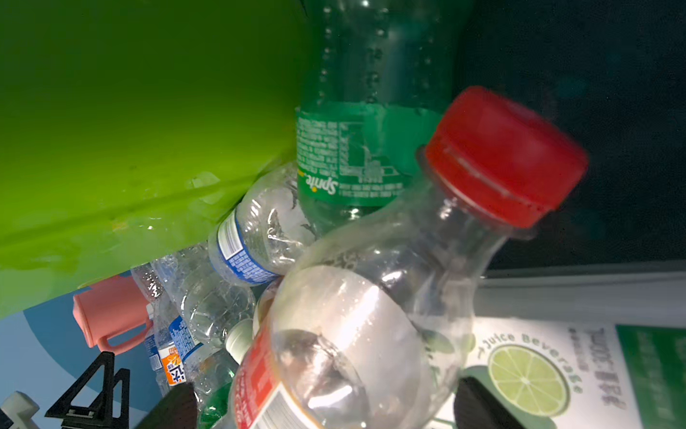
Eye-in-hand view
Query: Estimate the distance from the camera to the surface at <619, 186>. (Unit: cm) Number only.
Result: 11.8
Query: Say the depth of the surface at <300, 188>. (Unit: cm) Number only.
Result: 14.5
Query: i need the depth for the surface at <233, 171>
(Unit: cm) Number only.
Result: 16.1
